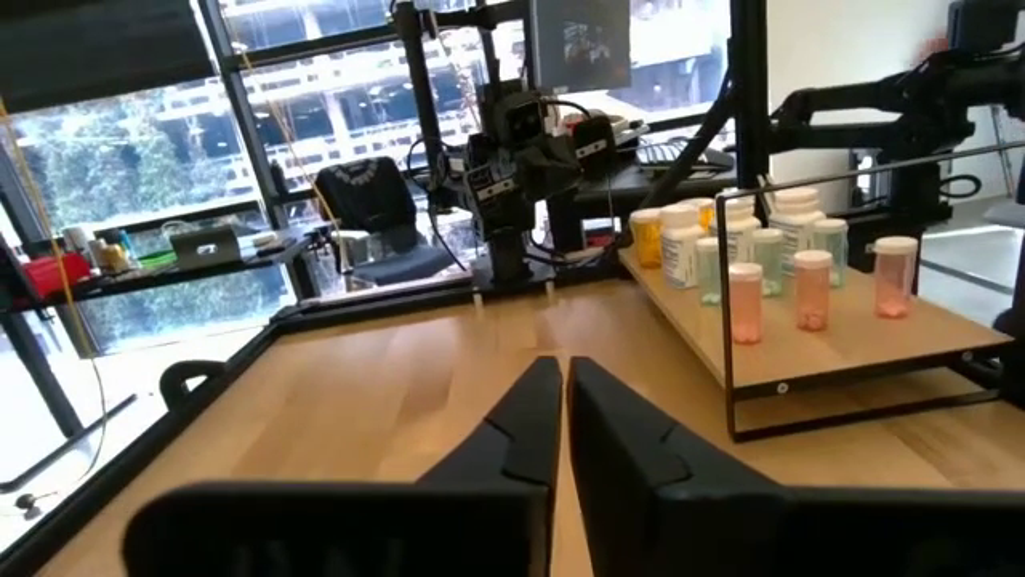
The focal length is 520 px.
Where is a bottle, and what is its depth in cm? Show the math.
Location: (812, 262)
Edges: (813, 250), (813, 330)
Size in pixels = 330 - 250 = 80 px
True size ≈ 6.5 cm
Depth = focal length × true size / size in pixels = 520 × 6.5 / 80 = 42.2 cm
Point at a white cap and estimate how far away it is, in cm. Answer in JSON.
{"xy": [894, 246], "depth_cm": 38.9}
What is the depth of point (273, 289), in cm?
340.0
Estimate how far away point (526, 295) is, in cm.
75.7
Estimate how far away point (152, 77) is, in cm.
297.7
